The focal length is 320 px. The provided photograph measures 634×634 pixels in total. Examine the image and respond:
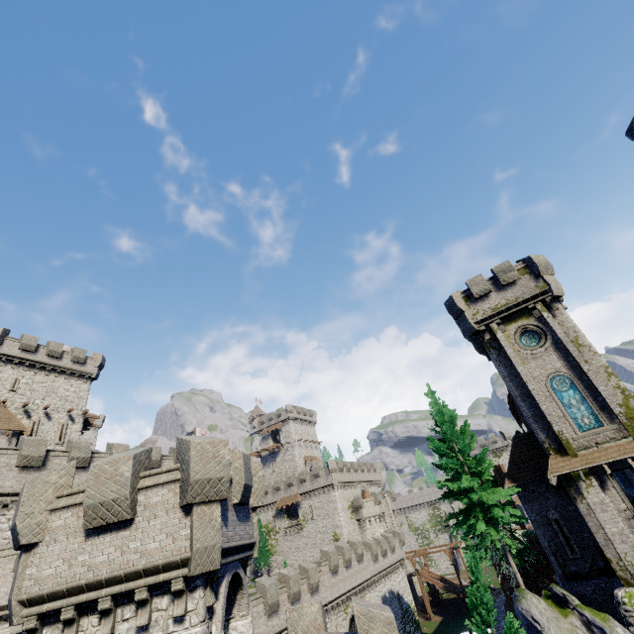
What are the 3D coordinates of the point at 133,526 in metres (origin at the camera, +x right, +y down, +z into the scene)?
(-5.55, 6.33, 9.58)

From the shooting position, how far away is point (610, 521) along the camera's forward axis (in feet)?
58.7

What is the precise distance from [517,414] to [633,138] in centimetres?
3501

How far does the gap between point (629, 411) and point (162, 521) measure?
2572 cm

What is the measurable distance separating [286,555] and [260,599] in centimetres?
3576

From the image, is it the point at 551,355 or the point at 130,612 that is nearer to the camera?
the point at 130,612

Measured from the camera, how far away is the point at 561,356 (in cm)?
2214

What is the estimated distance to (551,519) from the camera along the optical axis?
21453 millimetres

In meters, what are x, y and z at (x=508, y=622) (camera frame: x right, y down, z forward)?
(6.85, 10.91, 11.32)

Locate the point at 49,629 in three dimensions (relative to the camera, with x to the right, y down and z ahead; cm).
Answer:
(-744, 867, 880)

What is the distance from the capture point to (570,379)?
2147 cm

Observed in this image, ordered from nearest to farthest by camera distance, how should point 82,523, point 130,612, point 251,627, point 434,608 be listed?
point 130,612, point 82,523, point 251,627, point 434,608

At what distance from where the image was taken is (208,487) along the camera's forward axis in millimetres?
9969

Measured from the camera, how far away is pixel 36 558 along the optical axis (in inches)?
366

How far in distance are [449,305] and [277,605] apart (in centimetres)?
2826

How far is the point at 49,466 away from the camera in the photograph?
2291cm

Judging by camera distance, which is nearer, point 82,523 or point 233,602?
point 82,523

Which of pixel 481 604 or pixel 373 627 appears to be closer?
pixel 373 627

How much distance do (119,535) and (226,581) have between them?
3.68m

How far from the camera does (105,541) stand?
941 centimetres

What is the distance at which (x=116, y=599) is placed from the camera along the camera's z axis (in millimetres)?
9008

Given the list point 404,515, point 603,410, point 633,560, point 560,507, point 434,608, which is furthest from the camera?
point 404,515

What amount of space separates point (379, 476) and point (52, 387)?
61688 millimetres
